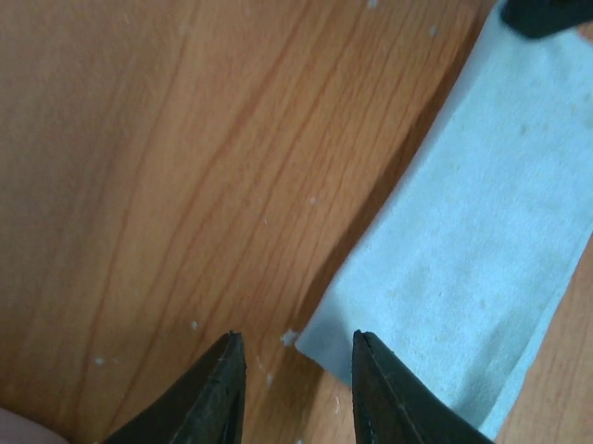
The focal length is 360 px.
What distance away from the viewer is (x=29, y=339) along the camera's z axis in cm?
10.4

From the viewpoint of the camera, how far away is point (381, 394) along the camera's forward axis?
0.071 metres

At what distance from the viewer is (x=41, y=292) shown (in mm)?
105

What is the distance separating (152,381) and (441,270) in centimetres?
9.3

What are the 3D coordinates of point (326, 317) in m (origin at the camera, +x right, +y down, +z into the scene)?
(0.010, 0.029, 0.109)

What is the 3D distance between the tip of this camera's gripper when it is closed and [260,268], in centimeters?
2.9

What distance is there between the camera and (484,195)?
0.118 m

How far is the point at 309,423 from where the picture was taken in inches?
4.21

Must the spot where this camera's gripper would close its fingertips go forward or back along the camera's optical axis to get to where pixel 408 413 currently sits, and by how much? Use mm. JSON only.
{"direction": "back", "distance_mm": 39}

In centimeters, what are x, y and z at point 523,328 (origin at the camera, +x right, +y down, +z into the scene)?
(7.3, 3.3, 11.4)

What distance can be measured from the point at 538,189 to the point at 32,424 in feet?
0.548

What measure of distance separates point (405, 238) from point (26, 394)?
120 mm

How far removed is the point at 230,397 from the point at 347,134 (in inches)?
3.32

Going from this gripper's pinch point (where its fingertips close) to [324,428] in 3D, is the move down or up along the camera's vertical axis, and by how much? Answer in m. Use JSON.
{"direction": "down", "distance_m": 0.026}

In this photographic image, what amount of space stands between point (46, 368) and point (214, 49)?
11.0 cm

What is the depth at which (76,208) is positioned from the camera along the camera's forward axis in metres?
0.109

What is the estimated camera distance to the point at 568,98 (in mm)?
125

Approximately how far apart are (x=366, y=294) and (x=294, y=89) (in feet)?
0.230

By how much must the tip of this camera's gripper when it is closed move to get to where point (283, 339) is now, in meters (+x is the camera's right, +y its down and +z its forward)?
(-0.004, 0.000, 0.014)

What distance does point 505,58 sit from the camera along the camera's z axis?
0.125m

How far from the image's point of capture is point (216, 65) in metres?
0.118

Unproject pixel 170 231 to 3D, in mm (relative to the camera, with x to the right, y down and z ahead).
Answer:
(-37, 3, 111)
